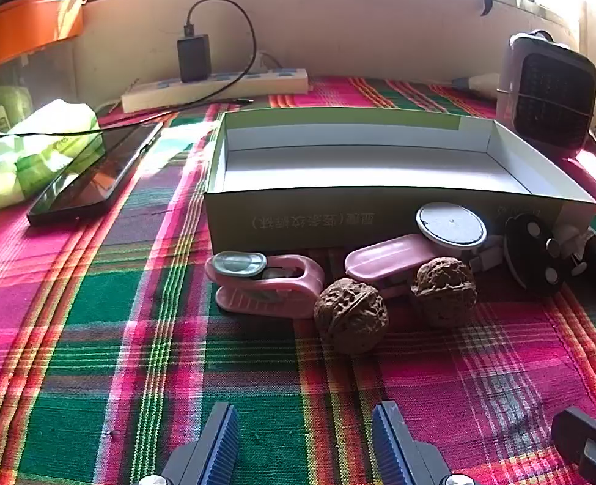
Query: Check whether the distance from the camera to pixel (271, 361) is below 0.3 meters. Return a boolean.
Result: True
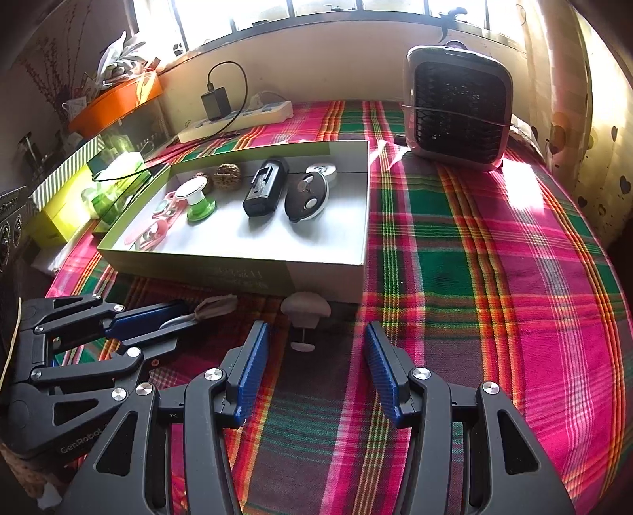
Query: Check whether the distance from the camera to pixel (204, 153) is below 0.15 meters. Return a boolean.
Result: False
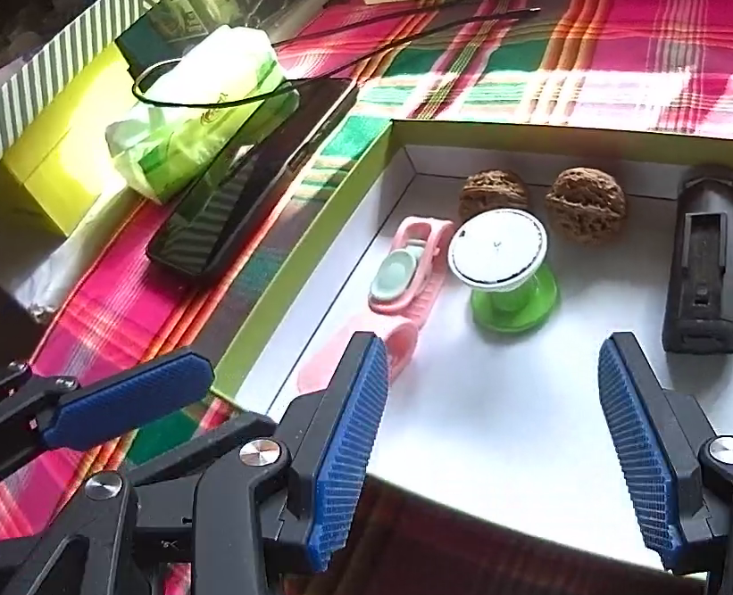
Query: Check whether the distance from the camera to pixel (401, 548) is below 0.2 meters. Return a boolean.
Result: True
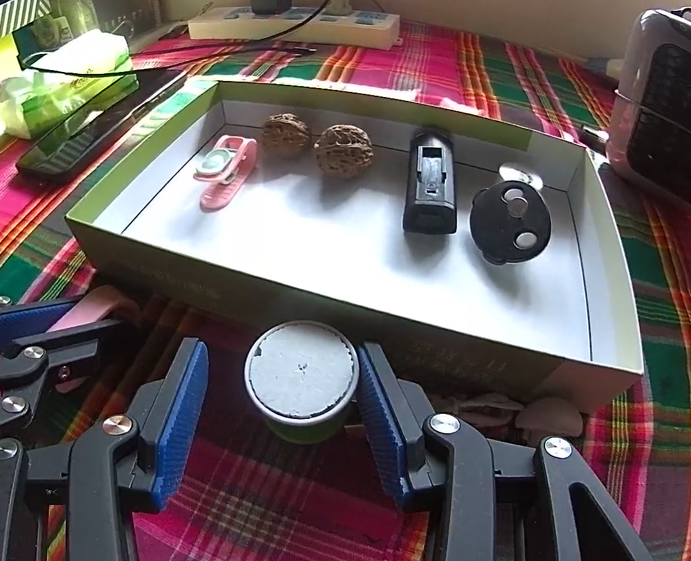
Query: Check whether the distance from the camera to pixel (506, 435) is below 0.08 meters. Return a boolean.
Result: False
